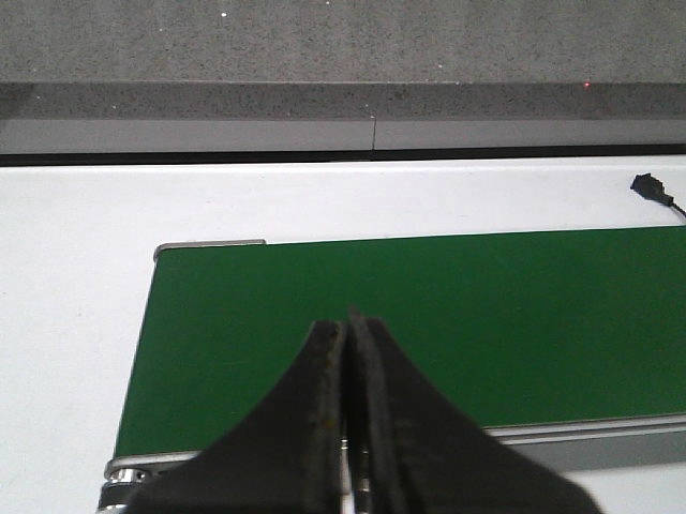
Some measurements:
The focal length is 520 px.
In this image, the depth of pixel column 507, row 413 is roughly 300 mm.
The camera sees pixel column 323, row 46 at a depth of 557 mm.
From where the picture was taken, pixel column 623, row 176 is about 568 mm away.
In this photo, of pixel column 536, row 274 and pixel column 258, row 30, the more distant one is pixel column 258, row 30.
